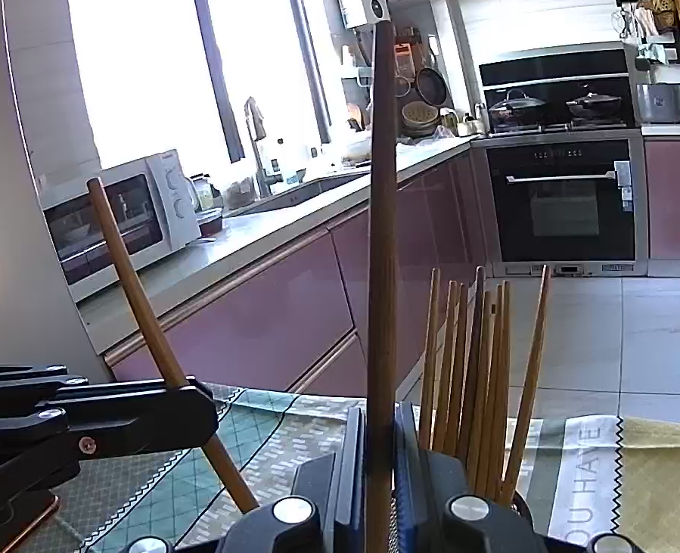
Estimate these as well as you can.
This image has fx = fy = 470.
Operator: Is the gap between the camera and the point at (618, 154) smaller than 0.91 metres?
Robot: Nope.
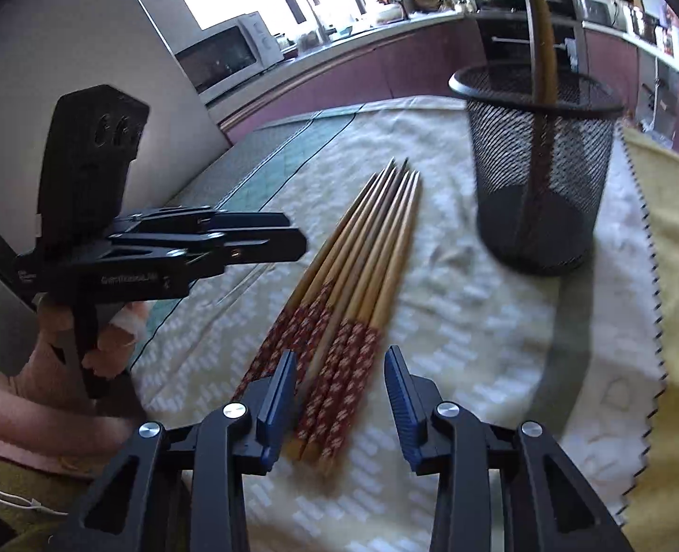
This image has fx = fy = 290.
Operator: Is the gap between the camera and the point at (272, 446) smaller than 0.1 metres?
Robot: Yep.
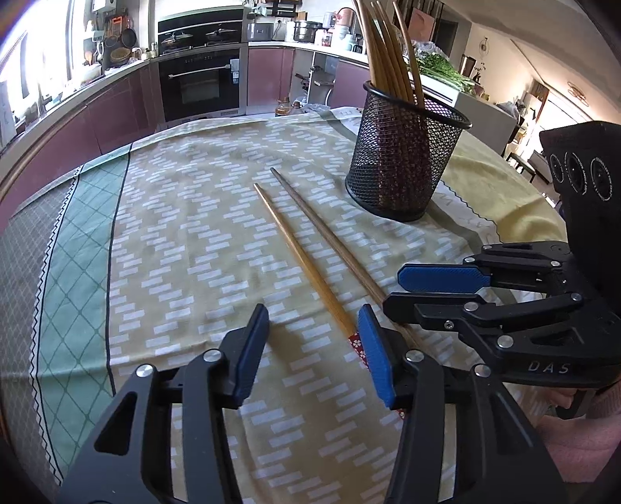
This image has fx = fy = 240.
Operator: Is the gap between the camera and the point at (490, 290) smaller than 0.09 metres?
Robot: Nope.
